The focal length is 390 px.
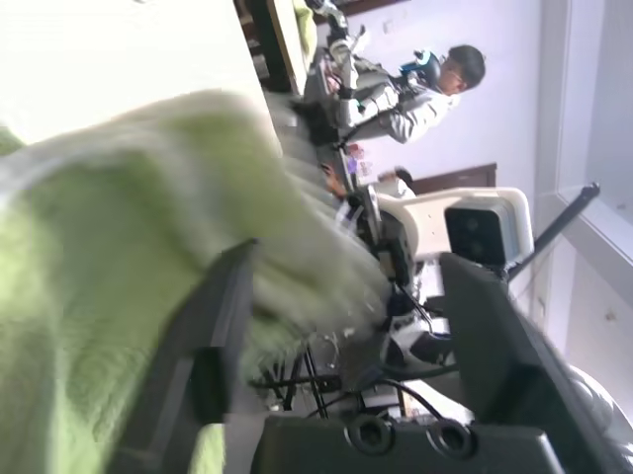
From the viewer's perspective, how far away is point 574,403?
0.075 metres

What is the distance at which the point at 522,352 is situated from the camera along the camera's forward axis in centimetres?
8.8

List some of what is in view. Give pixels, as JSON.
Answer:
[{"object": "person", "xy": [435, 84]}, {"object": "towel", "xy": [110, 247]}]

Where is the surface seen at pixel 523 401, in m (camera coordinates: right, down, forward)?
(0.046, 0.036, 0.087)

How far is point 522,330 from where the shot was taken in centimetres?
9.3

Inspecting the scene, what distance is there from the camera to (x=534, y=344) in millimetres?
89

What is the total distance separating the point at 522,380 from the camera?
0.284ft

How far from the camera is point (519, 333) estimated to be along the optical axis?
9.3 cm

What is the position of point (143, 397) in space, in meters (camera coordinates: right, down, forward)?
(-0.033, 0.030, 0.074)

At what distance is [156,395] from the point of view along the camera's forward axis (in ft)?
0.242

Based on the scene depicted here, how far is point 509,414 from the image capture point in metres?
0.090
